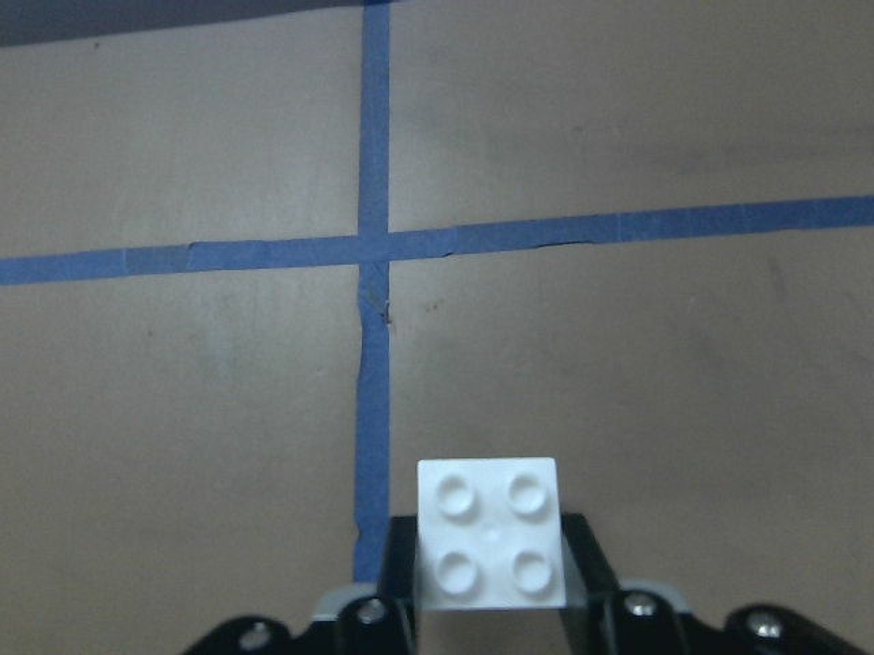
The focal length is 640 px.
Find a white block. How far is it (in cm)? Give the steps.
Position in the image: (489, 519)
Edge pixels: (489, 460), (492, 607)
Apparent size = sqrt((492 - 489)**2 + (607 - 460)**2) = 147 px
Real size ~ 3.1 cm
Depth = focal length * real size / apparent size = 640 * 3.1 / 147 = 13.5 cm
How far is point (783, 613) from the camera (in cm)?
10.5
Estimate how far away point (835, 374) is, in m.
0.174
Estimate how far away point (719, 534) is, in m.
0.165
